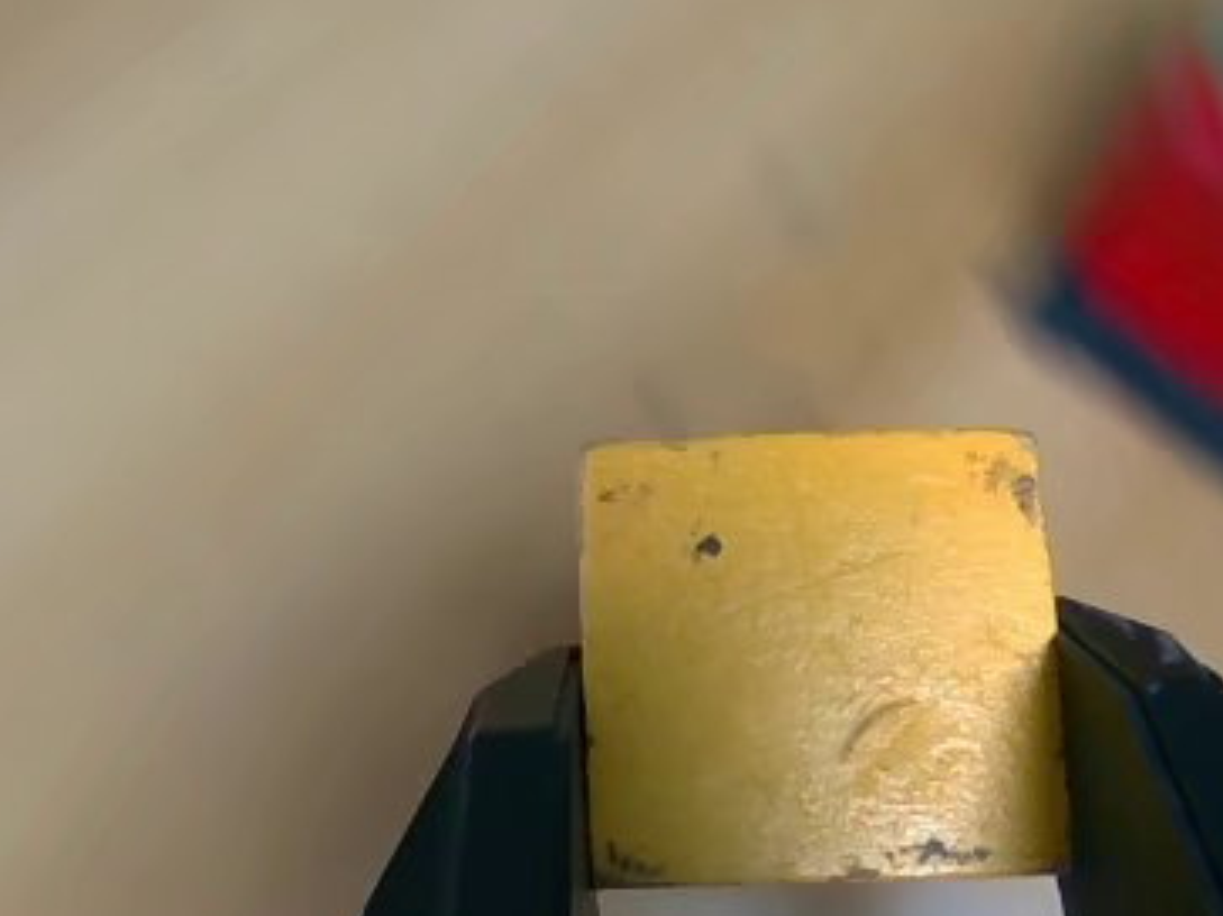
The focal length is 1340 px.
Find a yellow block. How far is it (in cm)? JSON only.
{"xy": [817, 611], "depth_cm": 11.6}
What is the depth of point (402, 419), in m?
0.20
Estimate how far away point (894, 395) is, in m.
0.20
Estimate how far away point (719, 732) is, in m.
0.11
